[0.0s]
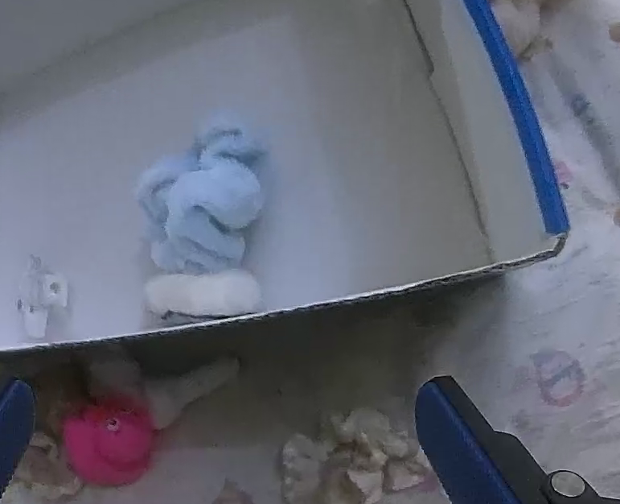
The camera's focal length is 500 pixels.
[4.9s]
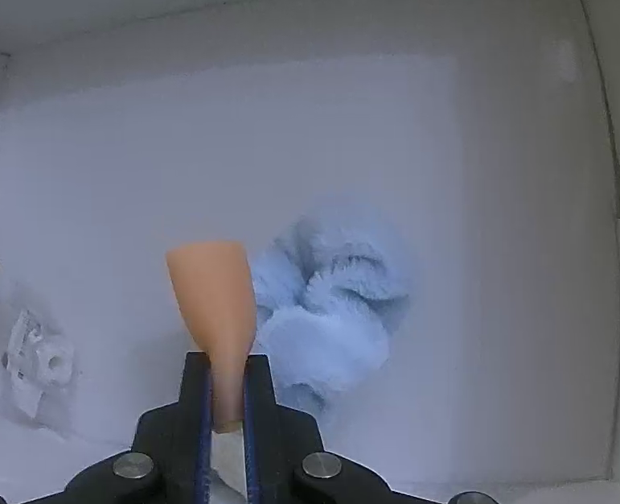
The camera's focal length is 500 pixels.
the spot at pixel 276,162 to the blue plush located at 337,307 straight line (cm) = 8
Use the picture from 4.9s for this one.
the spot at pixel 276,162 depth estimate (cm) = 20
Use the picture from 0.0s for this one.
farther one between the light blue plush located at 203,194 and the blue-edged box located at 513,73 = light blue plush
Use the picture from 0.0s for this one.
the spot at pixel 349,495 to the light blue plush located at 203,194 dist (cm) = 15
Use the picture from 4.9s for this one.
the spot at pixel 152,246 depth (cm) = 21
